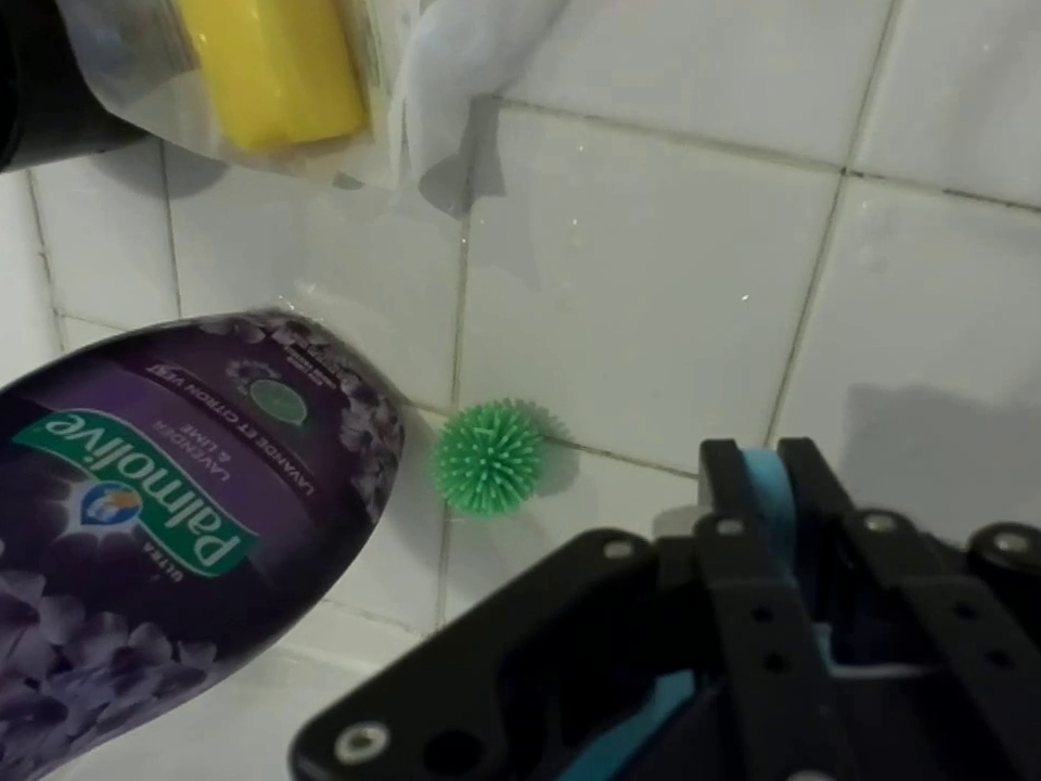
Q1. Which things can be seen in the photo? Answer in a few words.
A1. Palmolive bottle, green spiky ball, yellow object, white tiles, black gripper

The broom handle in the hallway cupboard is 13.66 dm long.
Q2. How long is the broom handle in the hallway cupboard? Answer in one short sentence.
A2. The broom handle is 13.66 dm long.

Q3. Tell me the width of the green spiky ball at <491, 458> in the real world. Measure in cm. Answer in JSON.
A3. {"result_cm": 3.5}

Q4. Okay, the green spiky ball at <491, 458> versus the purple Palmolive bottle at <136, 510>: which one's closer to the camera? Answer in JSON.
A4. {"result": "purple Palmolive bottle"}

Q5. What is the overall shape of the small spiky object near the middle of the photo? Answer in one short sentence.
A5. It is round, like a ball.

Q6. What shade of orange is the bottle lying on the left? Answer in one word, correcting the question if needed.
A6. Purple

